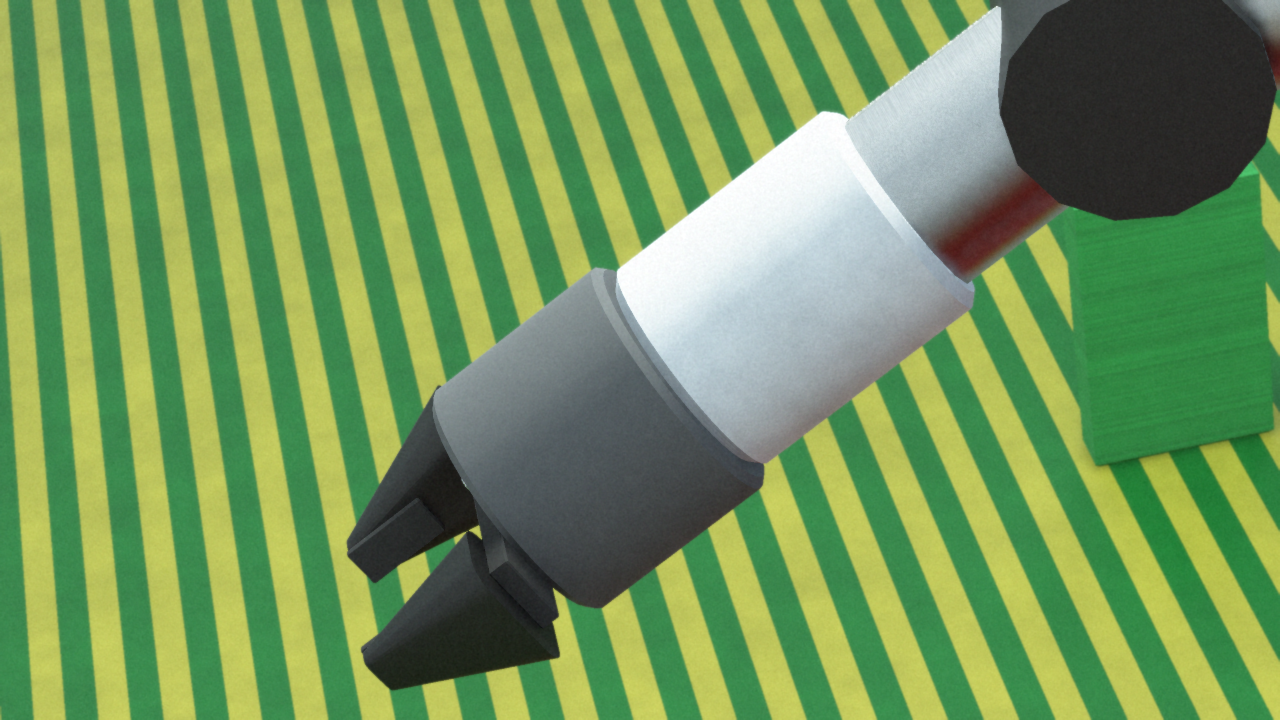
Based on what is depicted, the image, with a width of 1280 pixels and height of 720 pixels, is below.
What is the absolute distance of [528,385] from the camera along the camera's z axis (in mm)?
1025

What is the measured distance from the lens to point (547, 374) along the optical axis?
1.024 m

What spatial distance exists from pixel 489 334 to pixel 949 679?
0.568 m

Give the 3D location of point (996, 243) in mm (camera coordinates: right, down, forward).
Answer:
(89, -29, 1019)

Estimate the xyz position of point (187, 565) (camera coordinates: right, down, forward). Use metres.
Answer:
(-0.307, 0.139, 2.768)

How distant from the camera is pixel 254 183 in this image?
10.557ft

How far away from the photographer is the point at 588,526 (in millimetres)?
1023

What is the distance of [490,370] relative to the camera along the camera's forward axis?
1037 millimetres

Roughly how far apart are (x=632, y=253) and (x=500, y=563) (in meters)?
2.038

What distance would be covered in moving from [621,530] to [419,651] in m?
0.059

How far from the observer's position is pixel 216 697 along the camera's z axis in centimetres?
263.3

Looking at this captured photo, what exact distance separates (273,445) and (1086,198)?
6.286 ft

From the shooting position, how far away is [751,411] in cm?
102.0

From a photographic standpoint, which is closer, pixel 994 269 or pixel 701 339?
pixel 701 339

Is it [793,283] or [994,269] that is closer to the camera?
[793,283]

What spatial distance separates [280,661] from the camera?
2.658 meters

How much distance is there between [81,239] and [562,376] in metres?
2.197

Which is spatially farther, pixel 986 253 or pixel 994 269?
pixel 994 269

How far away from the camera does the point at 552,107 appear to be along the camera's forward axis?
10.700 feet

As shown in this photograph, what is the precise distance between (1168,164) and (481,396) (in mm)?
182

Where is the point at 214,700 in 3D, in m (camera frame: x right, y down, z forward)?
(-0.274, 0.220, 2.630)
